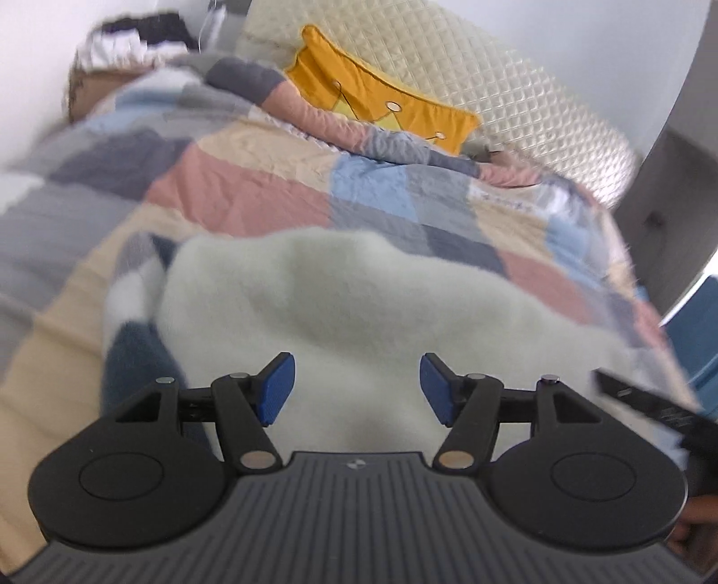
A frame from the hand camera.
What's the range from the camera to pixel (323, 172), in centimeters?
about 60.7 centimeters
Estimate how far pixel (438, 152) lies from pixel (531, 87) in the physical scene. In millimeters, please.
about 666 millimeters
